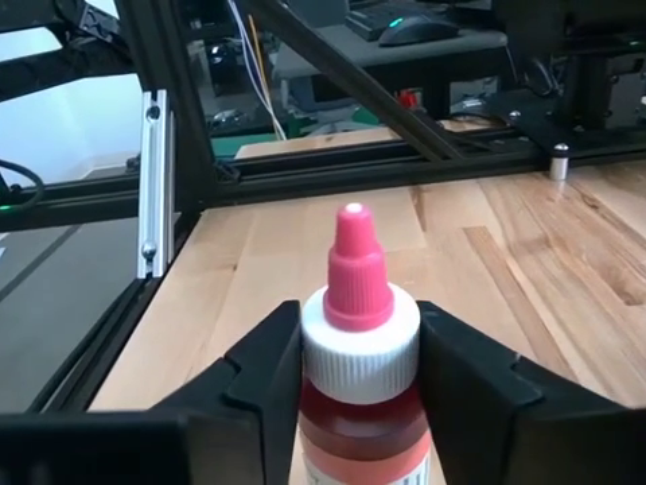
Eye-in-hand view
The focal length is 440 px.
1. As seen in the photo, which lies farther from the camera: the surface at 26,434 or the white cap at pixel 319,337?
The white cap at pixel 319,337 sits farther back.
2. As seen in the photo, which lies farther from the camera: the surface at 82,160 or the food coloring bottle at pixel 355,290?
The surface at 82,160 sits farther back.
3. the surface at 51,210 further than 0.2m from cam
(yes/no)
Yes.
